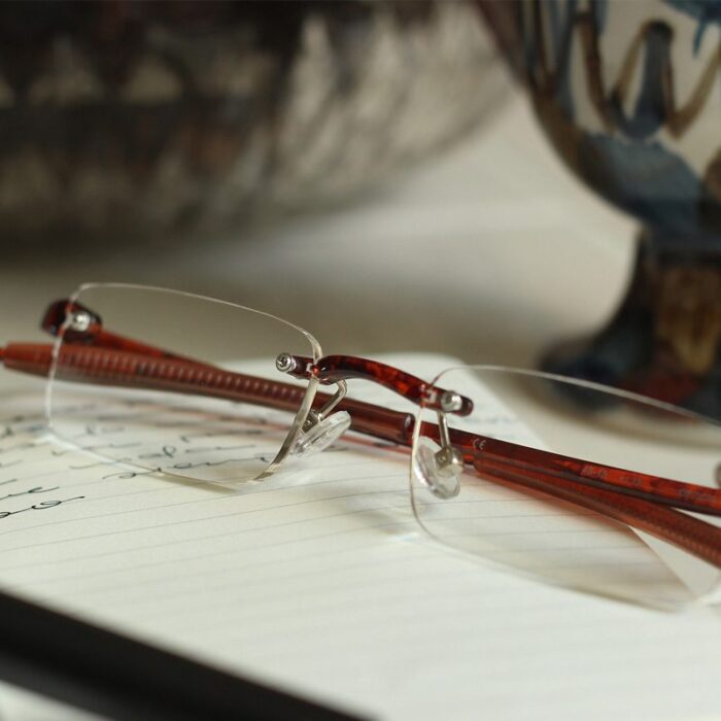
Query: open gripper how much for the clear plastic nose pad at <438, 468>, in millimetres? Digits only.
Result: 8
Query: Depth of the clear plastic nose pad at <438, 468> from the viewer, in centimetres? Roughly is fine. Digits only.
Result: 27
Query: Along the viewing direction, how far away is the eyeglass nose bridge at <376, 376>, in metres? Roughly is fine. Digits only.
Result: 0.28
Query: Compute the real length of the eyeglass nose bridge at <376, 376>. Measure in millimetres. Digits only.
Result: 33
